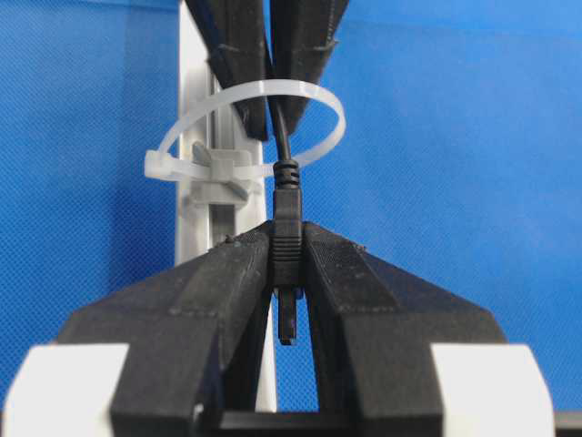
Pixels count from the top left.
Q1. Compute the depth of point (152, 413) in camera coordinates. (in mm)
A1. 60 mm.

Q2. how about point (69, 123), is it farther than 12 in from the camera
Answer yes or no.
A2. No.

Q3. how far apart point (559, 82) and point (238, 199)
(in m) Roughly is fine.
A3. 0.19 m.

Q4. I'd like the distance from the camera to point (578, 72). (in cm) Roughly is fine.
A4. 29 cm.

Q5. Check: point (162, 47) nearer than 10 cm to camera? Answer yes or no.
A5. No.

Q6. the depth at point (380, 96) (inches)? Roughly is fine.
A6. 10 in.

